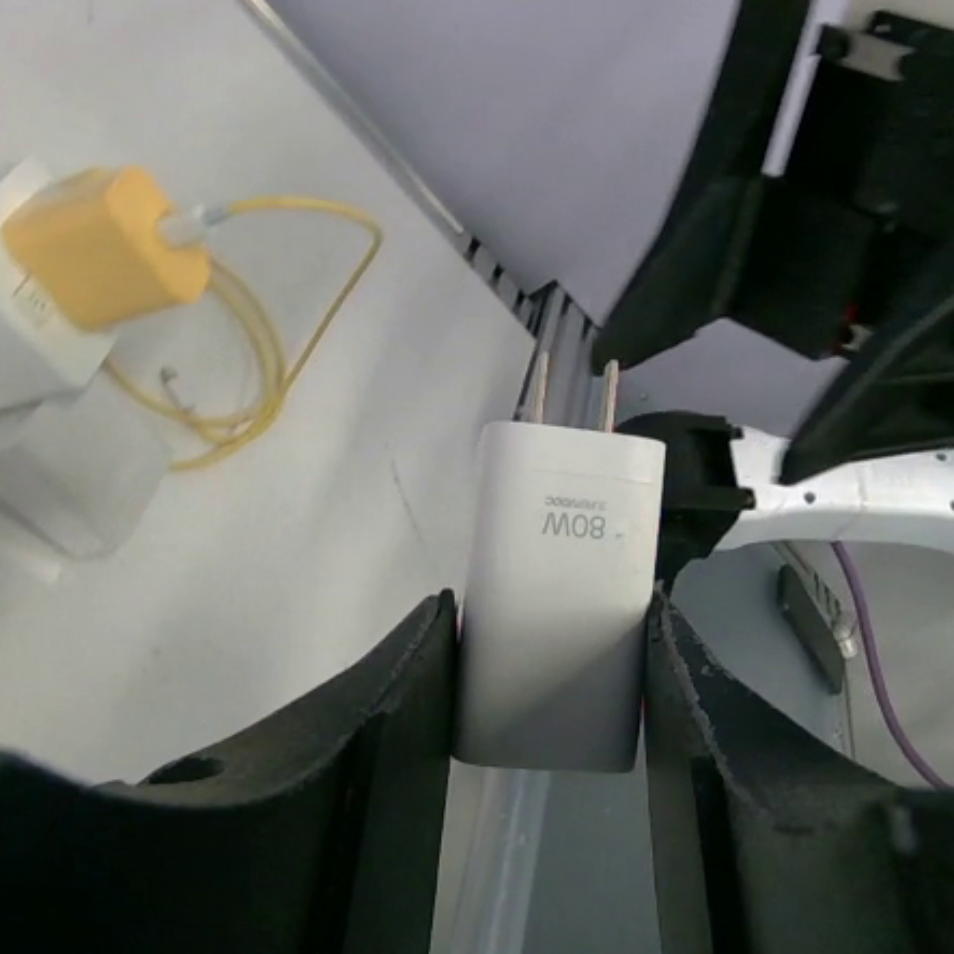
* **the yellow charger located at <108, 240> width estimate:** 0.049 m
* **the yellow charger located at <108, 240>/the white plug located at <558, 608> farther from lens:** The yellow charger
